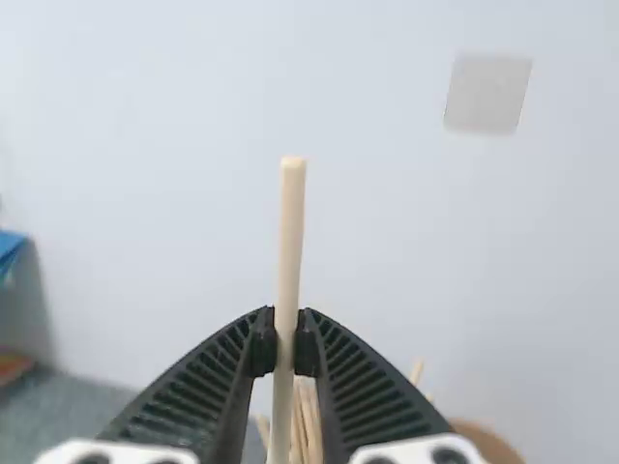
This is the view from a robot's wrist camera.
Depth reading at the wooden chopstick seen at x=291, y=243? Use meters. 0.114
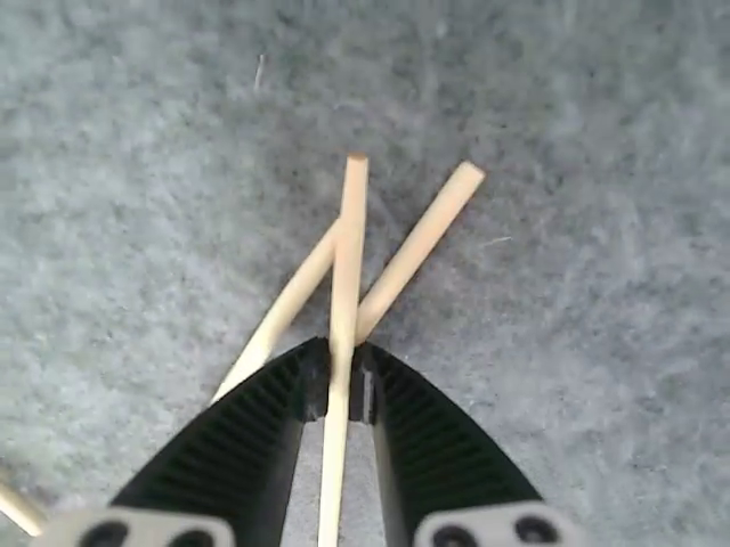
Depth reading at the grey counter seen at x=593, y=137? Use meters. 0.106
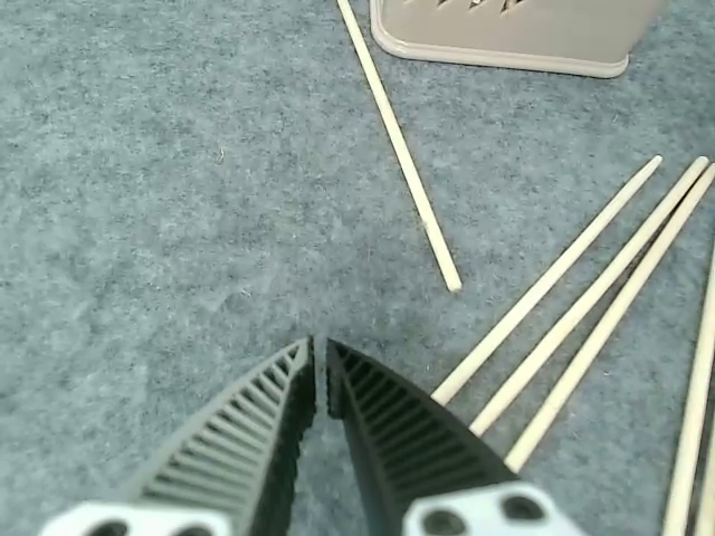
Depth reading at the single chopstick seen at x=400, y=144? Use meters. 0.196
